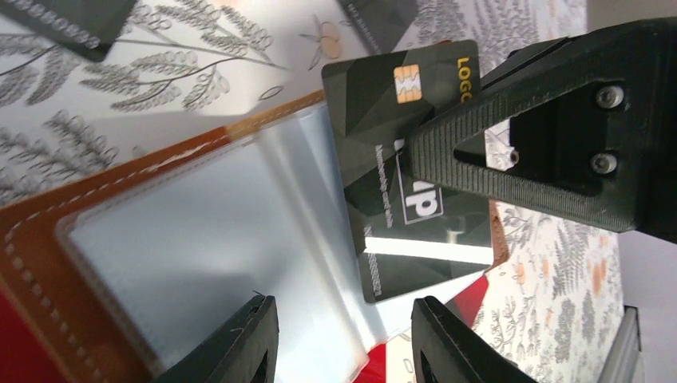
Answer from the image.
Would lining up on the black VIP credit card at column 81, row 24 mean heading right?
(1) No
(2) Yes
(1) No
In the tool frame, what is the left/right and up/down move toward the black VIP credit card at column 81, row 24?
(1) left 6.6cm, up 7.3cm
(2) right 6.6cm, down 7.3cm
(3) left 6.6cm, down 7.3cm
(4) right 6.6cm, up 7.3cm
(1) left 6.6cm, up 7.3cm
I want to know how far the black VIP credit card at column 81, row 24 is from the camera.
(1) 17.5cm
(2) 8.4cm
(2) 8.4cm
